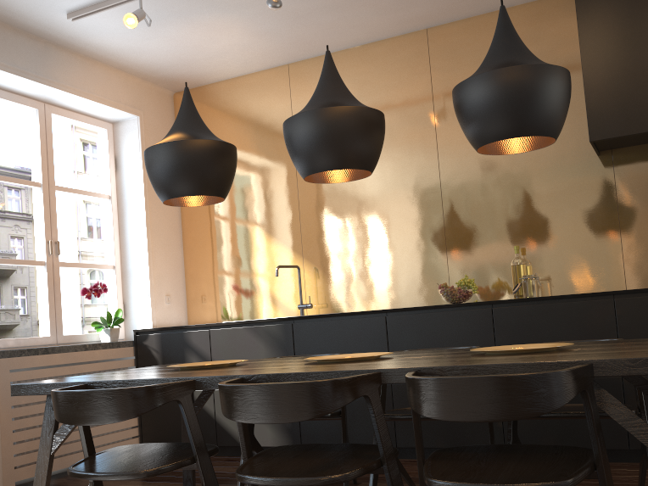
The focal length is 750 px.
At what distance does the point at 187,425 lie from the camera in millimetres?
2527

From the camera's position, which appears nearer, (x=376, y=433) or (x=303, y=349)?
(x=376, y=433)

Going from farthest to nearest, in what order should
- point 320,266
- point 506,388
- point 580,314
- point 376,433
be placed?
1. point 320,266
2. point 580,314
3. point 376,433
4. point 506,388

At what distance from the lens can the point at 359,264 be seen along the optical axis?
5.33m

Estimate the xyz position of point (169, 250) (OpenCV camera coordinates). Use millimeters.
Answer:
(-1208, 60, 5801)

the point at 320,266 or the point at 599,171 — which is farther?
the point at 320,266

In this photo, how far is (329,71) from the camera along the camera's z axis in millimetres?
3033

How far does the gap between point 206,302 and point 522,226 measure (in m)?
2.46

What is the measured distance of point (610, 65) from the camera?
4266 millimetres

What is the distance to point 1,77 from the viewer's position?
15.1 feet

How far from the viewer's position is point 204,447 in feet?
8.41

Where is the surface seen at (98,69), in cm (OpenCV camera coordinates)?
(-160, -123, 531)

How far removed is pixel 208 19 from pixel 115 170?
1.54 m

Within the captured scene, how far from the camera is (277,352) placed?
4.76 meters

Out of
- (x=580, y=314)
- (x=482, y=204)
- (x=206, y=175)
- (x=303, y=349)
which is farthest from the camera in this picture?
(x=482, y=204)

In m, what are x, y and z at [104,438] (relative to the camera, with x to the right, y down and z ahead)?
(-1.46, 1.30, 4.88)

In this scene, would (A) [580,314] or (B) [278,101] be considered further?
(B) [278,101]

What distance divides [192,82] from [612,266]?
3.37 meters

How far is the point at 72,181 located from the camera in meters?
22.0

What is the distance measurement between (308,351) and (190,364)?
1.42m

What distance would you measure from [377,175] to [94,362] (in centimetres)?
236

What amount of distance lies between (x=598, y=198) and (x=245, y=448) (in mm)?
3111

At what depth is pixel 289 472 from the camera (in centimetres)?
224
